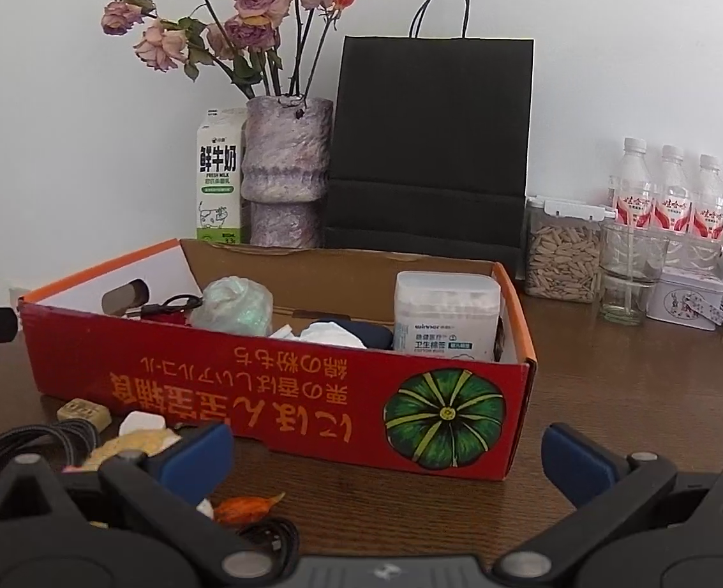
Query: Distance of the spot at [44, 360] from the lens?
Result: Roughly 27 cm.
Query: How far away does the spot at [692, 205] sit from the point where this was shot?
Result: 54 cm, roughly.
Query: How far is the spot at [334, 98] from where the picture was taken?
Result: About 68 cm from the camera.
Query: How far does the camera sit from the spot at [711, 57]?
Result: 50 cm from the camera.
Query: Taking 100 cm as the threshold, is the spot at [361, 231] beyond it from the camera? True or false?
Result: false
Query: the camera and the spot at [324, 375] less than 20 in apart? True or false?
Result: true
